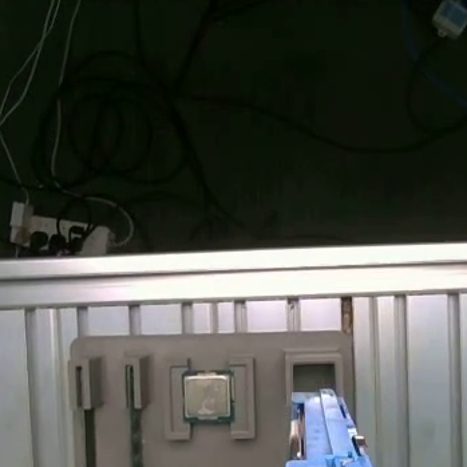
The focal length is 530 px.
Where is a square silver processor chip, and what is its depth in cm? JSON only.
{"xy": [206, 387], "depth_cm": 37.8}
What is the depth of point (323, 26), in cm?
119.3
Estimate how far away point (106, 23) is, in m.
1.207
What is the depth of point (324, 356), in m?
0.360
